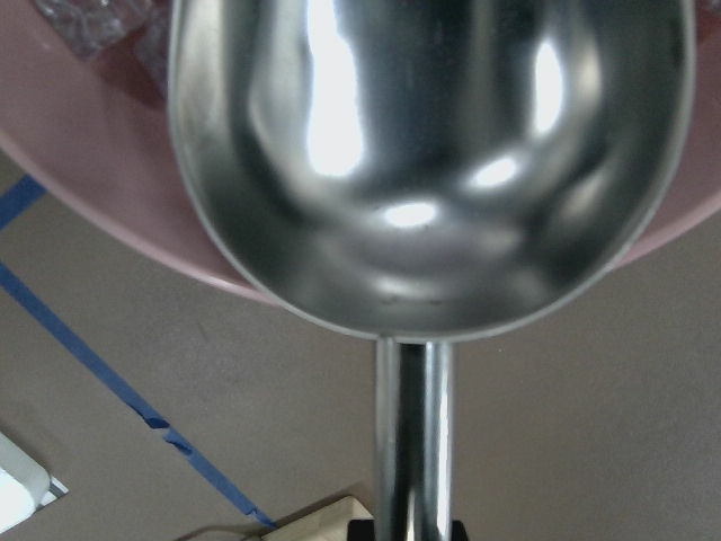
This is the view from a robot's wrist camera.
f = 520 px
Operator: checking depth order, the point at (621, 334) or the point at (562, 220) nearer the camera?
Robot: the point at (562, 220)
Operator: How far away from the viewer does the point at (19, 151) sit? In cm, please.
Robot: approx. 11.1 cm
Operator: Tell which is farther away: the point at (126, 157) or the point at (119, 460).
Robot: the point at (119, 460)
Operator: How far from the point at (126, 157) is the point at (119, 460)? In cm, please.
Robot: approx. 21.0 cm
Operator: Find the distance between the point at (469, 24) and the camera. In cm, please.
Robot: approx. 11.9 cm
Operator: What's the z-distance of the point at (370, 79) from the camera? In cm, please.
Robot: approx. 12.3 cm
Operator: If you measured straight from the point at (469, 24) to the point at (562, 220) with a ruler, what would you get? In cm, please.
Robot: approx. 5.0 cm
